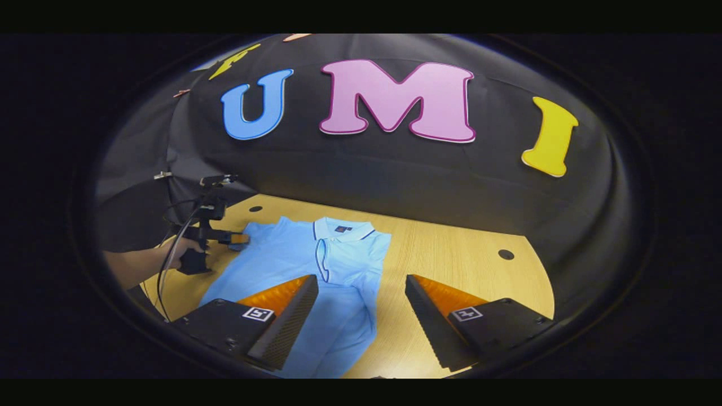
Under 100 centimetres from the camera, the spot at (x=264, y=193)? yep
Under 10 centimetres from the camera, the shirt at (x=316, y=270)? nope
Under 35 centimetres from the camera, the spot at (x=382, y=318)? yep
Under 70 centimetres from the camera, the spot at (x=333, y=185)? yep
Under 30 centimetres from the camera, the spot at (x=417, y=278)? yep
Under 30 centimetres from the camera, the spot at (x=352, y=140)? nope
